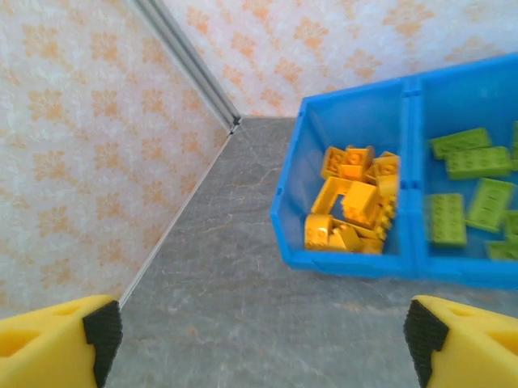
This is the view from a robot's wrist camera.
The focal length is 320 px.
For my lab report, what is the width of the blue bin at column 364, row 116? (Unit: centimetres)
14.9 cm wide.

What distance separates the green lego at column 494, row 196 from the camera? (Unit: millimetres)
That's 359 mm.

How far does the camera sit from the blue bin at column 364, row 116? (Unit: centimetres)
About 45.5 cm.

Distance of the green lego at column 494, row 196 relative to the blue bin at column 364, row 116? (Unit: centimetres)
My estimate is 18.9 cm.

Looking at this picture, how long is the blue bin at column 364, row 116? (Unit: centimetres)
It measures roughly 24.9 cm.

